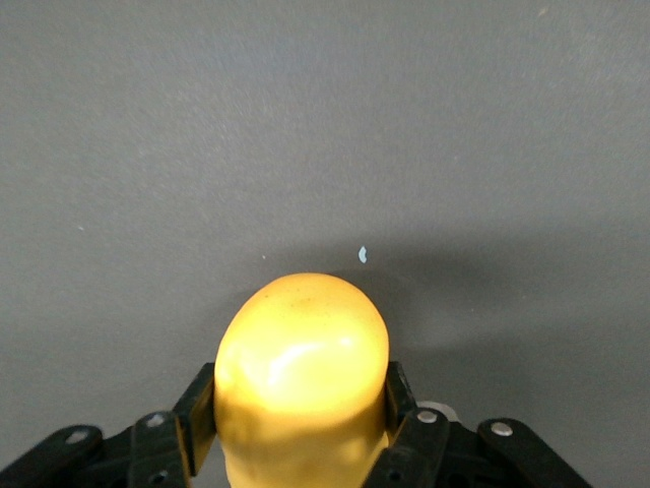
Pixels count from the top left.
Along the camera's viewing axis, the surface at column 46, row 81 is 16.6 cm out.
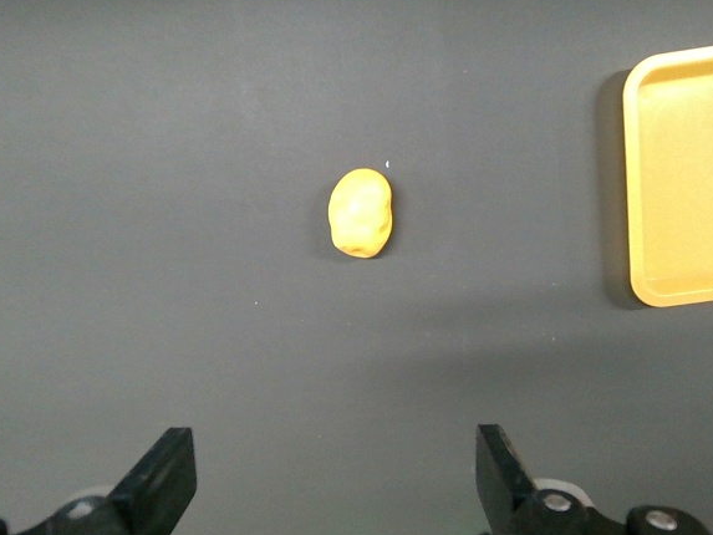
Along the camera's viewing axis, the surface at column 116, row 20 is 51.5 cm out.
